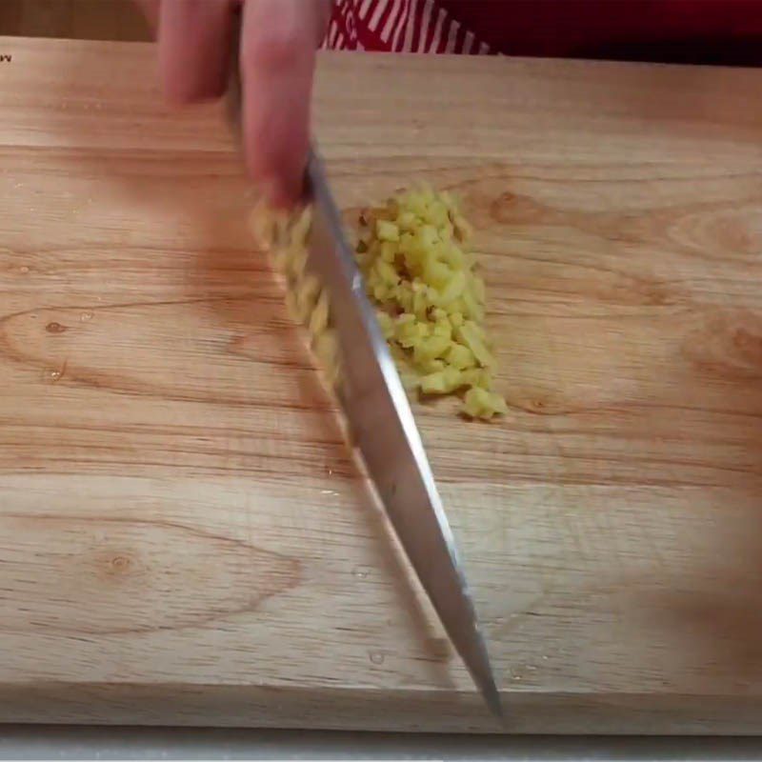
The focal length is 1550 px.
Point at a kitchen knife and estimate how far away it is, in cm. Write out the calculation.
Location: (385, 424)
Edges: (237, 33), (499, 714)
Apparent span = √((499 − 237)² + (714 − 33)²) = 730 px
Actual span ≈ 22.5 cm
Depth = focal length × actual span / apparent span = 1550 × 22.5 / 730 = 47.8 cm
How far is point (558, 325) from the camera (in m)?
0.543
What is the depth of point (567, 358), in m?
0.536
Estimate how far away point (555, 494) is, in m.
0.507
